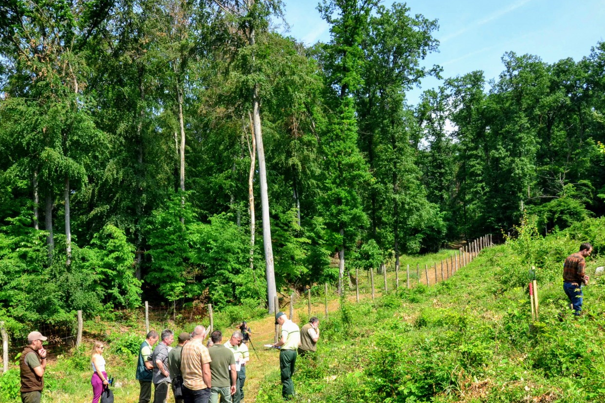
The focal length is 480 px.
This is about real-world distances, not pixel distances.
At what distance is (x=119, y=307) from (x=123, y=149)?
8.46m

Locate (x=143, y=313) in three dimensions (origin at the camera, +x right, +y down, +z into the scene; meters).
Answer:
(-8.44, 5.92, 24.72)

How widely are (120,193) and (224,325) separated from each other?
30.2 feet

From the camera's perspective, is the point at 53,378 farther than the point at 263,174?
No

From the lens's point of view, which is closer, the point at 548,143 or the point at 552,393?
the point at 552,393

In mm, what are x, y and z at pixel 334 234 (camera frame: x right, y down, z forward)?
(1928, 2063, 29667)

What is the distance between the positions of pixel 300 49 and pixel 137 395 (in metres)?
27.5

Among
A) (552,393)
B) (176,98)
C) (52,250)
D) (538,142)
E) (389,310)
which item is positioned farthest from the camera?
(538,142)

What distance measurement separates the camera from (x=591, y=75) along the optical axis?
2005 inches

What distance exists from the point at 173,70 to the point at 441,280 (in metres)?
17.9

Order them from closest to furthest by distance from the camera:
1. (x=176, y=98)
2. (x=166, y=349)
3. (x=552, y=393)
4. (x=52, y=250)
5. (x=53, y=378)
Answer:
(x=552, y=393), (x=166, y=349), (x=53, y=378), (x=52, y=250), (x=176, y=98)

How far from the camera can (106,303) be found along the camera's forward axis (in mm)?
23155

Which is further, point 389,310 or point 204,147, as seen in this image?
point 204,147

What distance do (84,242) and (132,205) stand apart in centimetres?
313

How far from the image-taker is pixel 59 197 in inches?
889

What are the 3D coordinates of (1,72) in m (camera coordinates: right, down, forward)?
(-16.63, -7.11, 26.13)

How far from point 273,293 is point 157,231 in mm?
7309

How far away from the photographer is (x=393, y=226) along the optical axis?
111 feet

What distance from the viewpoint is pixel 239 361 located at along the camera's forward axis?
9179 mm

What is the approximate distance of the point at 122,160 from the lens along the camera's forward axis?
81.2ft

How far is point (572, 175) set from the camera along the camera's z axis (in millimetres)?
46592

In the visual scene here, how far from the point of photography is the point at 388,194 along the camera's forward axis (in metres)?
31.8

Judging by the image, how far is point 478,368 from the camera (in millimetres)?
6889
